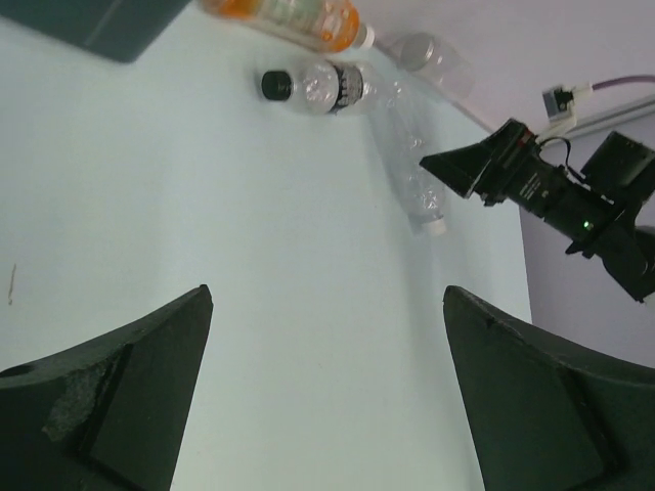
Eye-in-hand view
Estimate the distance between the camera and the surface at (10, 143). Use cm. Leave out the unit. 26.6
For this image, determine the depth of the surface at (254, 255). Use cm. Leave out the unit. 38.5
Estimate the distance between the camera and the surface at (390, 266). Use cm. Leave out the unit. 52.8
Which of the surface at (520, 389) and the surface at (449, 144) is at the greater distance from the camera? surface at (449, 144)
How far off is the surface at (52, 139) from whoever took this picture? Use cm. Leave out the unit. 28.3
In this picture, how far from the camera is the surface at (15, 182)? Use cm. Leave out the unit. 26.4
